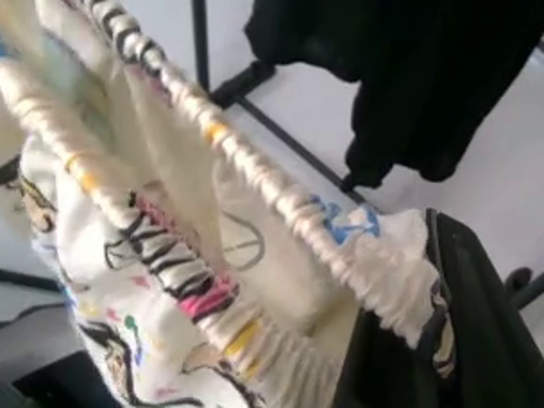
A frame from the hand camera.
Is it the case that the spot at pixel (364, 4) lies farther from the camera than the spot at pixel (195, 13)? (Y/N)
N
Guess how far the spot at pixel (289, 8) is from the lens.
47.0 cm
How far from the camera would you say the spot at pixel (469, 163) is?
126.7 cm
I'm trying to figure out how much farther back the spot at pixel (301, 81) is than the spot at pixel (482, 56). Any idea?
70.9 cm
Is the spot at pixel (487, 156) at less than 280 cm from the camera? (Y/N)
Y
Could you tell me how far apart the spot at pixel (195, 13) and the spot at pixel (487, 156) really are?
69.3 cm
